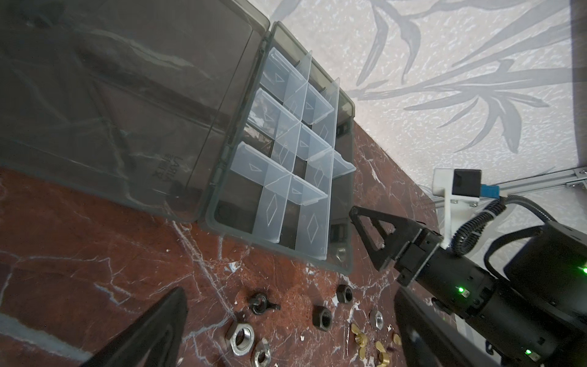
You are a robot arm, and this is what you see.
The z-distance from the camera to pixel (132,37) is 8.3 inches.
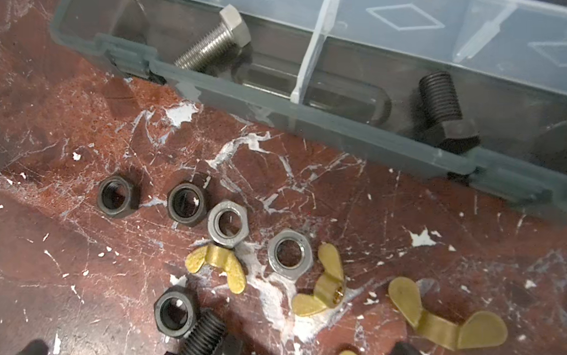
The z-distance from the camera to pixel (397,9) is 7.1 inches.
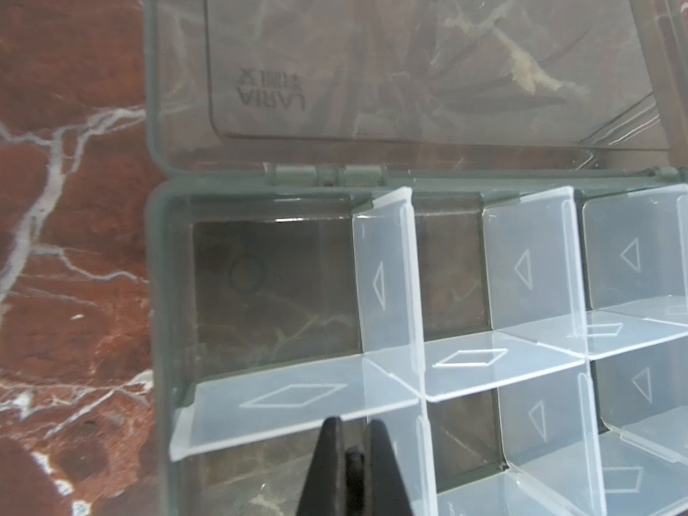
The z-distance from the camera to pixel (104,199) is 5.7 inches.
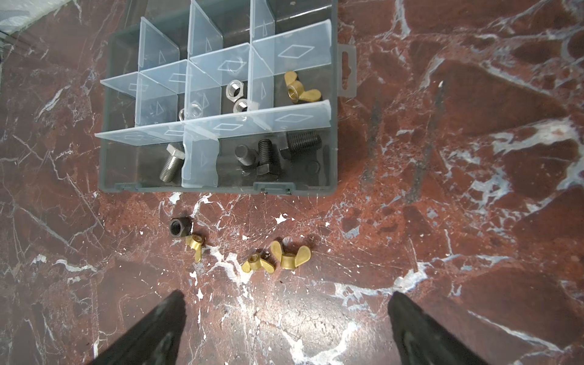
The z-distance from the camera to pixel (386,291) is 7.6 inches.
